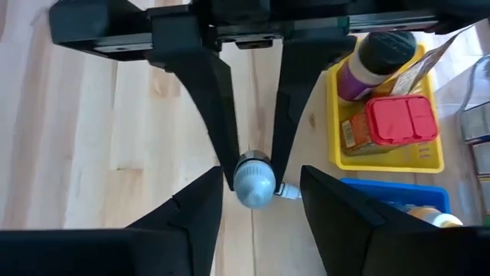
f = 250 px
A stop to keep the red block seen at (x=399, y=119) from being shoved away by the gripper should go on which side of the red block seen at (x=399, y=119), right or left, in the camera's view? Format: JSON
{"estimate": "right"}
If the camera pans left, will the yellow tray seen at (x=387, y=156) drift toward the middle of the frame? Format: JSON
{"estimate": "no"}
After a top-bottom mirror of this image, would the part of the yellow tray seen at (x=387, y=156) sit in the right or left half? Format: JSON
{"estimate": "right"}
